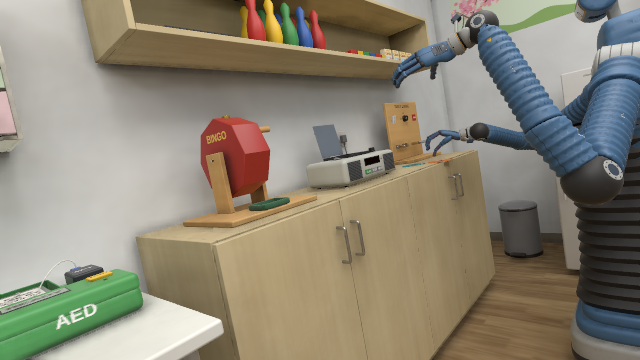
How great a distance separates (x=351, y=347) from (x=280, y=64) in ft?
3.598

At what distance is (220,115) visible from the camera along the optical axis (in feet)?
4.472

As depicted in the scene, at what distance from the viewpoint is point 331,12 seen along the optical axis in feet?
5.716

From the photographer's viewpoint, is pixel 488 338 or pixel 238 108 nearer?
pixel 238 108

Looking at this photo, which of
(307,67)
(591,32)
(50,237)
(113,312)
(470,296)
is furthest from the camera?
(591,32)

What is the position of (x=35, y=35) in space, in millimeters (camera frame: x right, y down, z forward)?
(-775, -394, 957)

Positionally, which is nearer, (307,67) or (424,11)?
(307,67)

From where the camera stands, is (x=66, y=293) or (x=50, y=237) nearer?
(x=66, y=293)

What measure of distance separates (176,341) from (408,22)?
212.5 centimetres

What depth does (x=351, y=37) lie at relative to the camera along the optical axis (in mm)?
2019

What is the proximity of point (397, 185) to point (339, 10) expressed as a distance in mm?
952

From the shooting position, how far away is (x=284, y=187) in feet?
5.173

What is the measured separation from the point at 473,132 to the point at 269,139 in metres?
0.961

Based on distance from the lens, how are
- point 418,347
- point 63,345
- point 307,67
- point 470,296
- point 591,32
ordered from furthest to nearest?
point 591,32, point 470,296, point 307,67, point 418,347, point 63,345

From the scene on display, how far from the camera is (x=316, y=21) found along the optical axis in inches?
59.02

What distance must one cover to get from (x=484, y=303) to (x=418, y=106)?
1412 mm

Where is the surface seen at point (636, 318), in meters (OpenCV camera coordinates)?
(1.093, 0.478, 1.213)

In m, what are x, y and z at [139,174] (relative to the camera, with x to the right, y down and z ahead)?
(-0.579, -0.018, 1.126)

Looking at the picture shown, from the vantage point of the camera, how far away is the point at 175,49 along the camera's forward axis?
1.067 m

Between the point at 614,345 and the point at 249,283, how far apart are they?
4.344 ft

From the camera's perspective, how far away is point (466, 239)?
1.863 m

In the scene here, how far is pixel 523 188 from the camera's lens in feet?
8.953

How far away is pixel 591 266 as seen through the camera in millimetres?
1300
